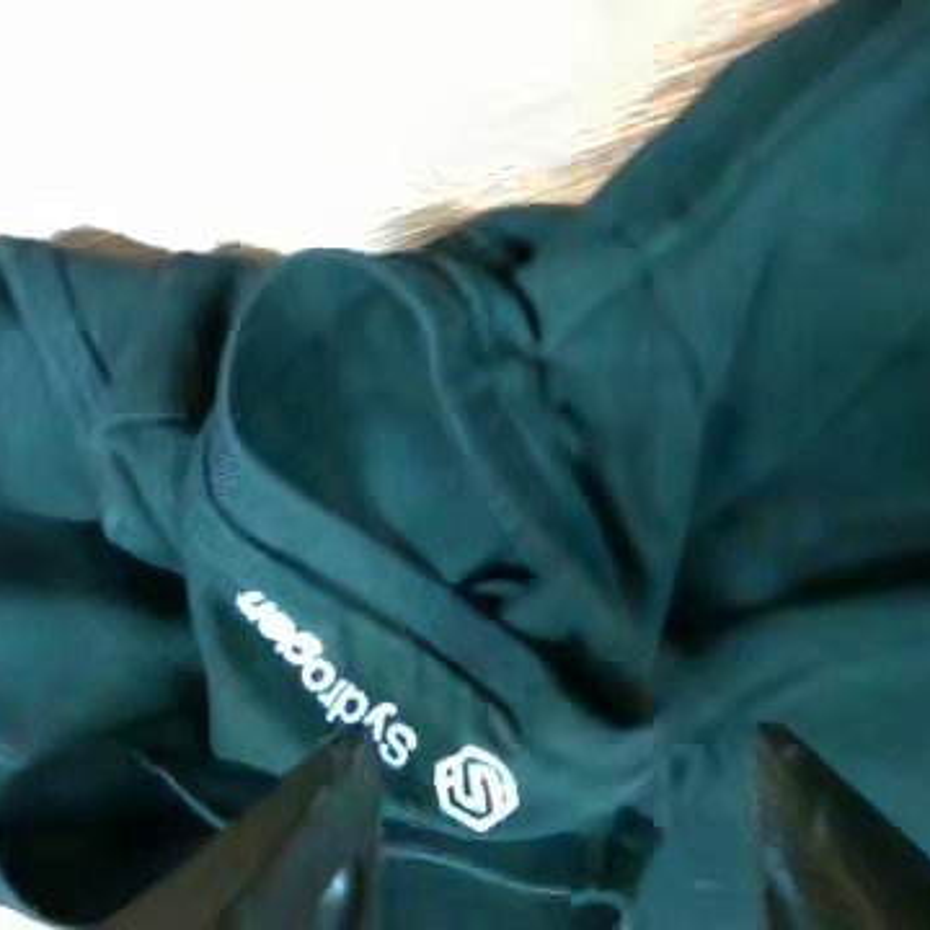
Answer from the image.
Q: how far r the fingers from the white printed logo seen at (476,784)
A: ~8.7 cm
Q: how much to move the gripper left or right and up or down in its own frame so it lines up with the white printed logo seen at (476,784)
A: left by 1.9 cm, down by 6.3 cm
